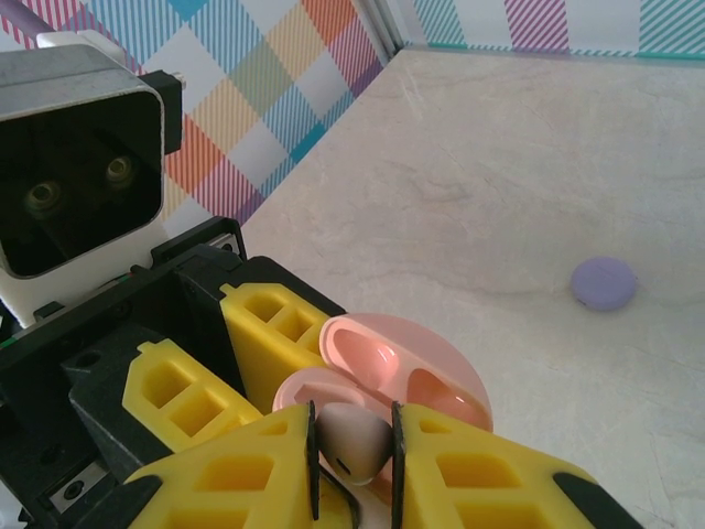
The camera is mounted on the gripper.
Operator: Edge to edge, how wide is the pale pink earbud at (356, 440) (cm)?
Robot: 1.5cm
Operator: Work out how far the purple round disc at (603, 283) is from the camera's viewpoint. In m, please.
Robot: 0.374m
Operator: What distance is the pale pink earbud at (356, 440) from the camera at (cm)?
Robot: 8.2cm
